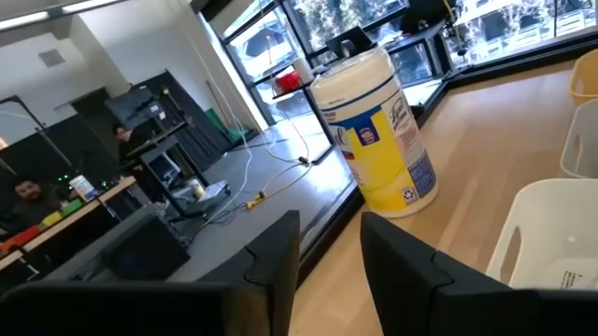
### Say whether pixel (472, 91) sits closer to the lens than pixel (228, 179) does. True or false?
True.

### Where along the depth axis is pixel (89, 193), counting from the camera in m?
2.34 meters.

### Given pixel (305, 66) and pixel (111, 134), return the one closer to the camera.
Pixel (305, 66).

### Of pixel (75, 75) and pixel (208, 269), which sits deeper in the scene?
Pixel (75, 75).

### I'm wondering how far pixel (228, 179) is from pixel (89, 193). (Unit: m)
2.00 meters.

